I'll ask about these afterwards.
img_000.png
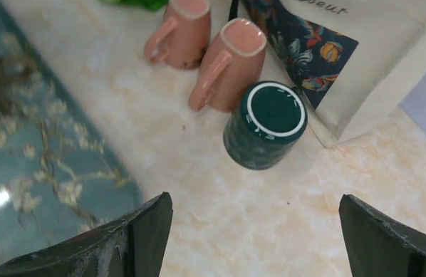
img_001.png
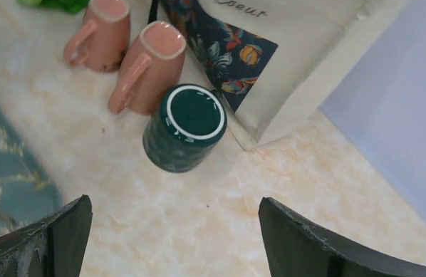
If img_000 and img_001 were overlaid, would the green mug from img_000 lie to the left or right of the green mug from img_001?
right
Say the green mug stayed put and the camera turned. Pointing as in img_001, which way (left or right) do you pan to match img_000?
left
